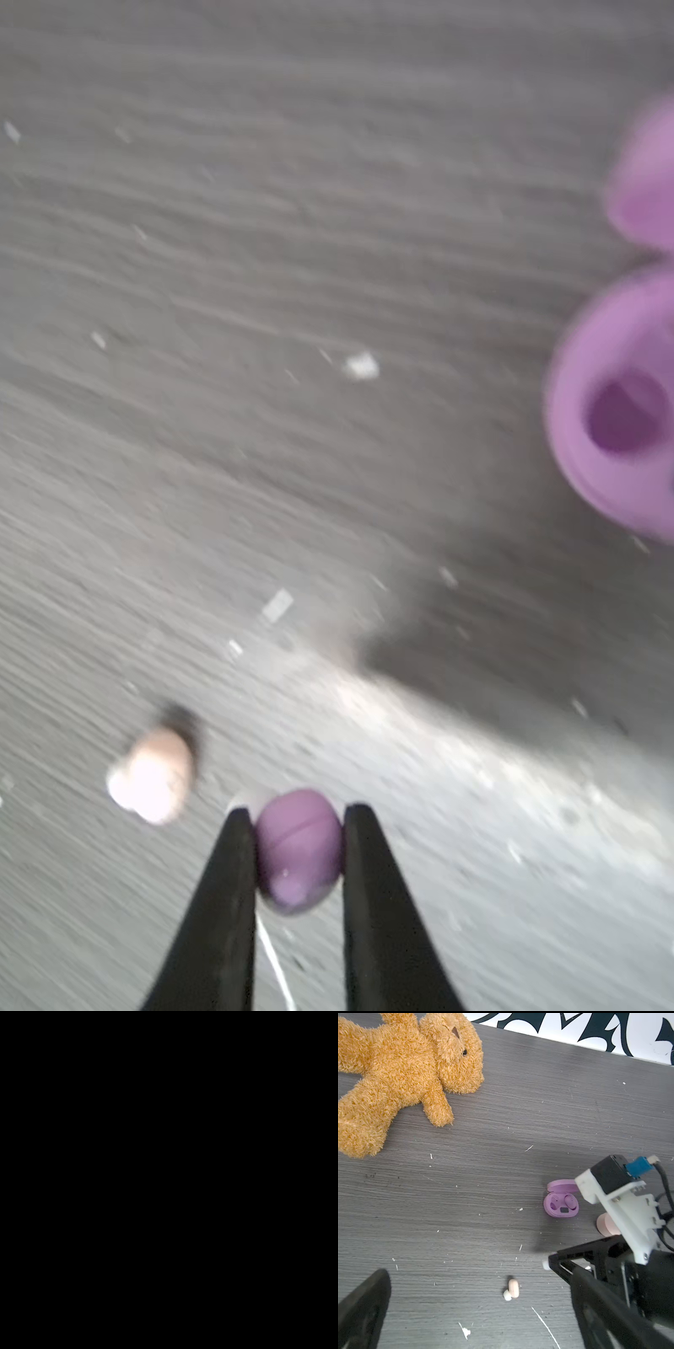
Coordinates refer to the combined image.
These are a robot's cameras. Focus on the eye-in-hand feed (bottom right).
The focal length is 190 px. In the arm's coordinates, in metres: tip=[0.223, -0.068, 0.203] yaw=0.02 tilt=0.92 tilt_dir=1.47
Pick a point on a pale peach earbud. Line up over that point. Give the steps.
Pale peach earbud: at (513, 1287)
Spot straight below the gripper: (455, 1273)
Gap right in the image ≈ 0.082 m
Gap up in the image ≈ -0.018 m
Image right, in the arm's axes = (cos(yaw), sin(yaw)) = (cos(0.02), sin(0.02)) = (1.000, 0.020)
Image up, in the arm's axes = (-sin(yaw), cos(yaw)) = (-0.020, 1.000)
Move = gap right × image right + gap up × image up = 0.082 × (1.000, 0.020) + (-0.018) × (-0.020, 1.000) = (0.082, -0.016) m
Goal = tip + move = (0.223, -0.068) + (0.082, -0.016) = (0.305, -0.084) m
Distance to move = √(0.082² + (-0.016)²) = 0.084 m
Already lined up (within 0.02 m)? 0.084 ≥ 0.02, so no
